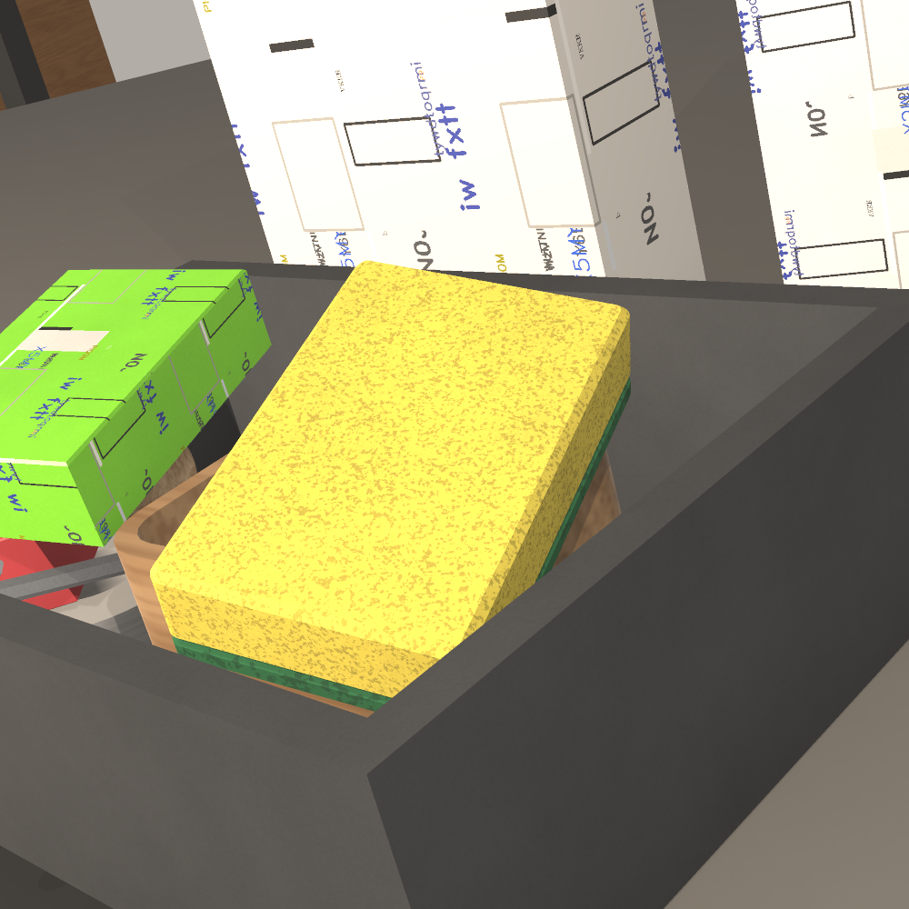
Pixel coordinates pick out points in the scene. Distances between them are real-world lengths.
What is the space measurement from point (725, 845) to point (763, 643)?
4.3cm

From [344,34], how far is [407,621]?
30.1 centimetres

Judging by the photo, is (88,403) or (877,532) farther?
(88,403)

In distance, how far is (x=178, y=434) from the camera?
1.445 feet

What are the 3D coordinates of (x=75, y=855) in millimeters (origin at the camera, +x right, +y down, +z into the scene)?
(-87, 93, 355)

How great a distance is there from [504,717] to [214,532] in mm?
89

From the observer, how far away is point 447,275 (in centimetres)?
38.1

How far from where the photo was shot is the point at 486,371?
35.5cm

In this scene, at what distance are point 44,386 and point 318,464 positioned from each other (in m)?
0.130

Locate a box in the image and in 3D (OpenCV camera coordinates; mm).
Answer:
(114, 391), at (-93, -17, 423)

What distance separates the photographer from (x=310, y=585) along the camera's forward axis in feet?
1.030

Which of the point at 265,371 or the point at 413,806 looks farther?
the point at 265,371

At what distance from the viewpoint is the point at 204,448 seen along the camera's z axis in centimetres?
57.3

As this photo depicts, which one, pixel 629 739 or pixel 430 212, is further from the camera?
pixel 430 212

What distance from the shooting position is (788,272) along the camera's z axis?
1.644ft

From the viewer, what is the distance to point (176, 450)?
440 mm

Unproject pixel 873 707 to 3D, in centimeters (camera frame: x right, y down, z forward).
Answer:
(9.6, 5.8, 35.4)

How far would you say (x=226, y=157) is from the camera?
3.743ft
